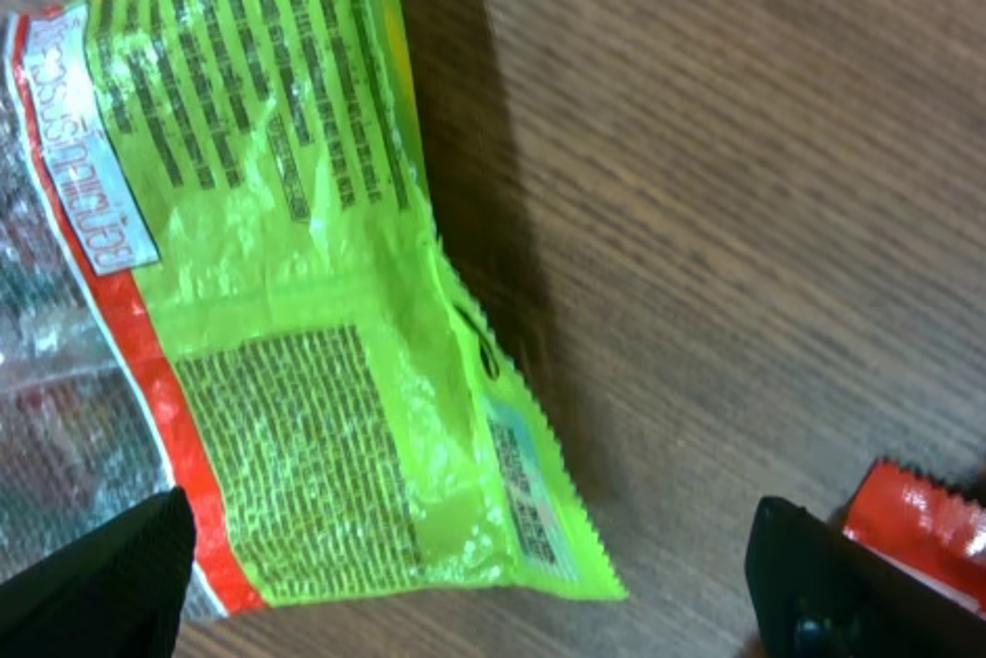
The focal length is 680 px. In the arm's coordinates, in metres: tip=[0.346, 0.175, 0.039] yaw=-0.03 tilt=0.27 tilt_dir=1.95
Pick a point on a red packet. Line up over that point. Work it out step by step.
Red packet: pixel (974, 554)
Where the gripper would land: (488, 438)
Gap right in the image ≈ 0.096 m
Gap up in the image ≈ -0.025 m
Image right, in the arm's axes = (cos(yaw), sin(yaw)) = (cos(-0.03), sin(-0.03)) = (1.000, -0.030)
Image up, in the arm's axes = (-sin(yaw), cos(yaw)) = (0.030, 1.000)
Move = gap right · image right + gap up · image up = 0.096 · (1.000, -0.030) + (-0.025) · (0.030, 1.000) = (0.095, -0.028) m
Target = tip + move = (0.346, 0.175) + (0.095, -0.028) = (0.441, 0.147) m
Length of the move = √(0.095² + (-0.028)²) = 0.099 m
Lined up before the move (within 0.02 m)? 0.099 ≥ 0.02, so no
